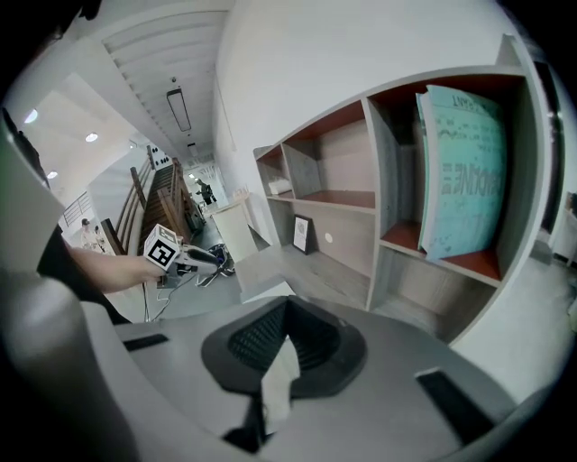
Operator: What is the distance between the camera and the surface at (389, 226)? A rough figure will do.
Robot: 28 cm.
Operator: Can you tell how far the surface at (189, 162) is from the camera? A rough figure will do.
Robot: 357 cm.
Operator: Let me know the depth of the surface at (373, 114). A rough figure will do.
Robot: 17 cm.
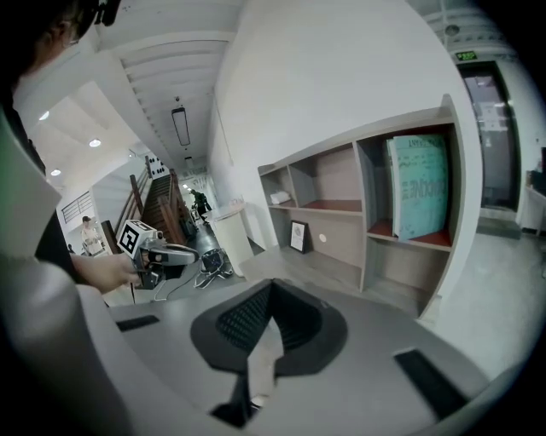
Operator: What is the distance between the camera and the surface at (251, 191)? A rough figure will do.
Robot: 140 cm.
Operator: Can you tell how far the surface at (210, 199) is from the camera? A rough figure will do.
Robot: 442 cm.
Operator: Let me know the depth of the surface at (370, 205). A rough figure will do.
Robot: 35 cm.
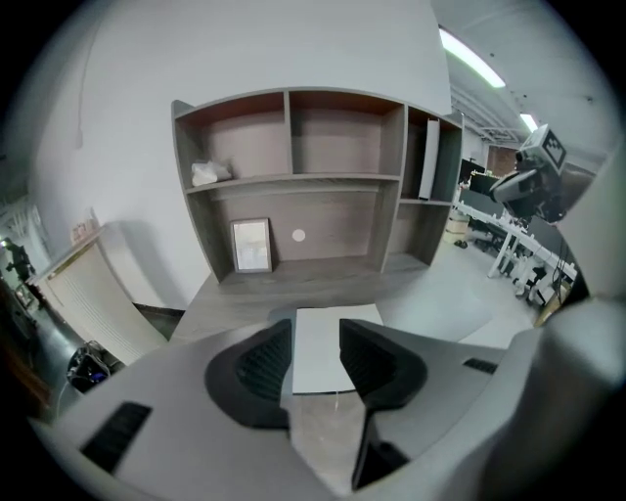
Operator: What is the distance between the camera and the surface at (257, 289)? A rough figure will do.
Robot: 47 cm.
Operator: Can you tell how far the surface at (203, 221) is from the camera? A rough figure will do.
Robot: 41 cm.
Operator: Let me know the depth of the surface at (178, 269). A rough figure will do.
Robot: 58 cm.
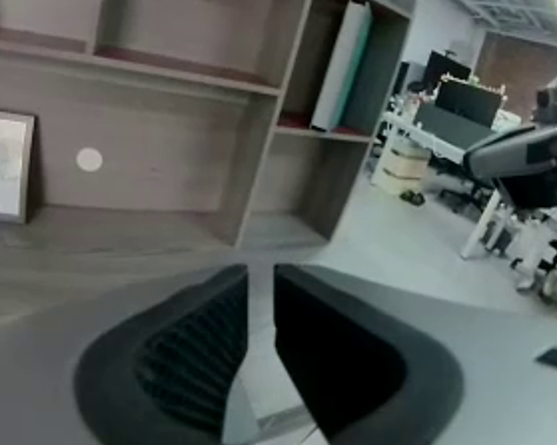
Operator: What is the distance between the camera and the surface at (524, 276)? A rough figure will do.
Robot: 241 cm.
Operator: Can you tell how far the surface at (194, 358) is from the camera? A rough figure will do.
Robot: 9 cm.
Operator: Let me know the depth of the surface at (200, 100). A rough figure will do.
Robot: 54 cm.
